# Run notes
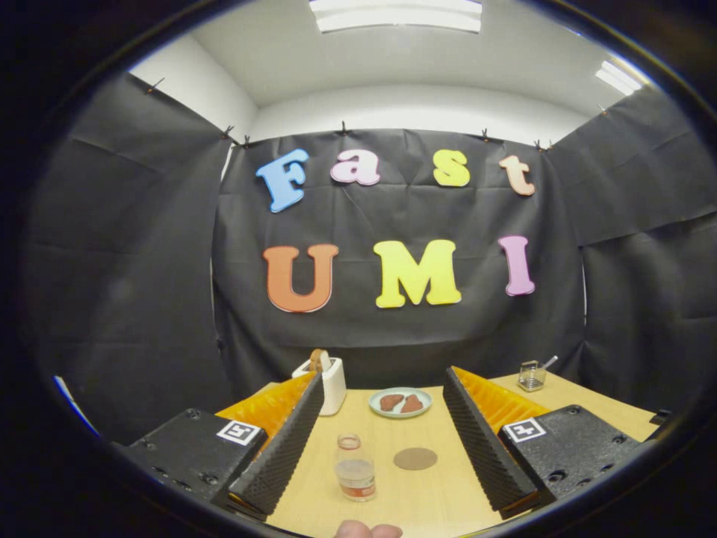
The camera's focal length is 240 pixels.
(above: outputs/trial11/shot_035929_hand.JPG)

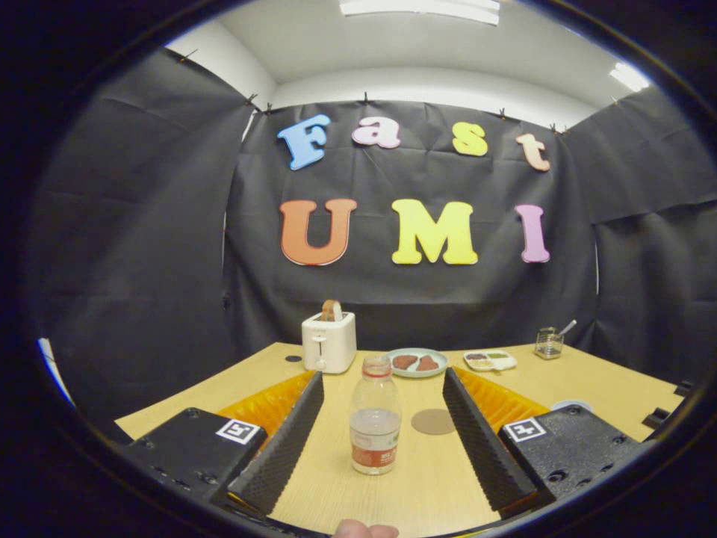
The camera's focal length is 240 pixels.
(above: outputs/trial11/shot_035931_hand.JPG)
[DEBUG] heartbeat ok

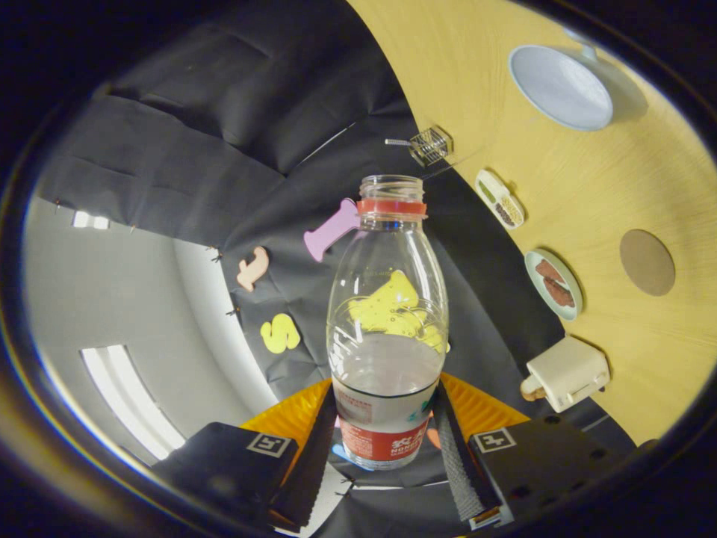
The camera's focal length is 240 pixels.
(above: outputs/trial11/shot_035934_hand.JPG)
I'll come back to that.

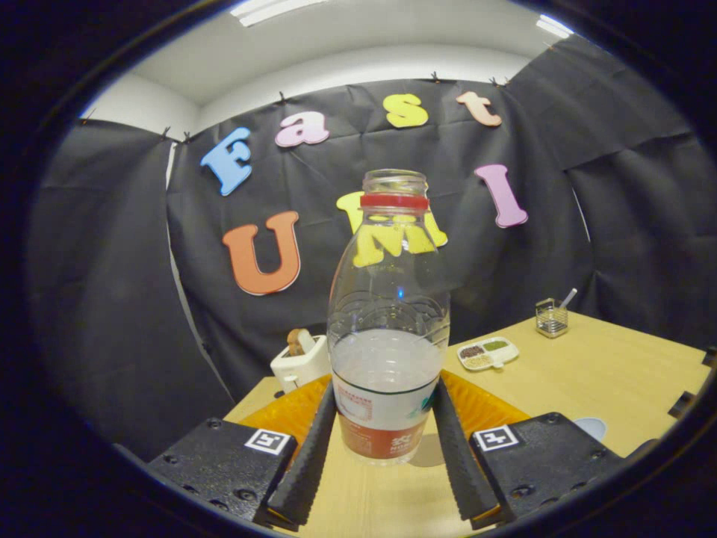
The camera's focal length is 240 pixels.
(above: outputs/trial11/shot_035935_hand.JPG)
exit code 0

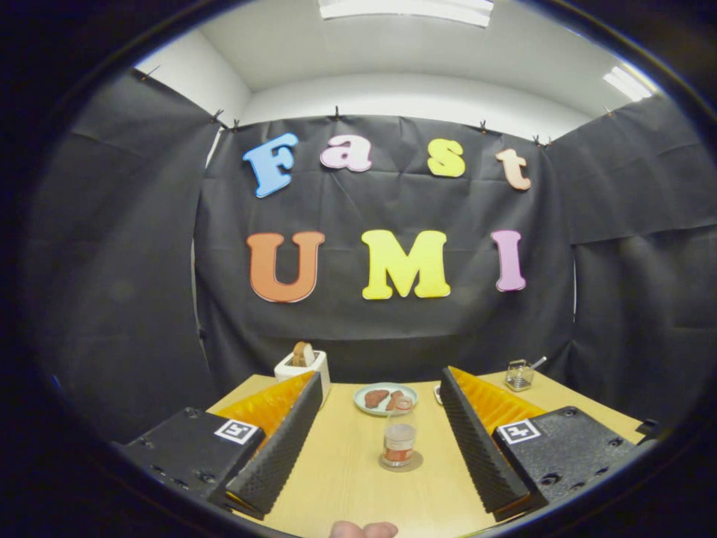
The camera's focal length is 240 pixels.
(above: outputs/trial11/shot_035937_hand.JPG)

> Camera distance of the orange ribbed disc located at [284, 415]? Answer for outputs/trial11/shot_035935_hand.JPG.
9 cm
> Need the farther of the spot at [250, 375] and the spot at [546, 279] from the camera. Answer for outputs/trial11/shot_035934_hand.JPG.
the spot at [250, 375]
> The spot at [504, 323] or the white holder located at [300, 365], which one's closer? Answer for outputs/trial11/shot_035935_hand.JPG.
the white holder located at [300, 365]
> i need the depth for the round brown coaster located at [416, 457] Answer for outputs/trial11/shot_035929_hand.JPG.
36 cm
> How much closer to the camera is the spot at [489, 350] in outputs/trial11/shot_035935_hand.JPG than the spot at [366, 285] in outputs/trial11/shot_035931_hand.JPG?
40 cm
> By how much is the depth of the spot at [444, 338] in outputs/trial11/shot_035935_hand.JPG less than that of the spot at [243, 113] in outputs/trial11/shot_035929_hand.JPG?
123 cm
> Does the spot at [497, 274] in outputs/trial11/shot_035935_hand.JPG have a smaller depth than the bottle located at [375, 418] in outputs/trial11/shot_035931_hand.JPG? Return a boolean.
false
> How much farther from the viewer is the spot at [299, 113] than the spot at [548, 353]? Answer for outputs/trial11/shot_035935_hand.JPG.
50 cm
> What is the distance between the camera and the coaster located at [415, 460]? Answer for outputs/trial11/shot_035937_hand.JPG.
34 cm
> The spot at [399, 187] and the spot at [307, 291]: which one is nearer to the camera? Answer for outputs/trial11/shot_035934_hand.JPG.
the spot at [399, 187]
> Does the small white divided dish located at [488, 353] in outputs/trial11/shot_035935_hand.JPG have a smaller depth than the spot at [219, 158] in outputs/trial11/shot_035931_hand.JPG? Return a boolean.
true
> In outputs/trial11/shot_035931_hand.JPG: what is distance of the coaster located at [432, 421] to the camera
34 cm
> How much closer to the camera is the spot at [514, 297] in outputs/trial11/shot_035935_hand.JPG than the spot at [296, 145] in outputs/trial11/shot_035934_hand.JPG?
17 cm
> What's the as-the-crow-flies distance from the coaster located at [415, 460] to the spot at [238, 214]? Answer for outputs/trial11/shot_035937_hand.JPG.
117 cm
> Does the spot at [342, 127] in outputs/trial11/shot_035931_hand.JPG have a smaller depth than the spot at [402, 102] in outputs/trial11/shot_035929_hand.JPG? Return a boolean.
true
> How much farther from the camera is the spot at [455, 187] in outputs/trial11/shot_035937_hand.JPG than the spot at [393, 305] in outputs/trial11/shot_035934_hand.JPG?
92 cm
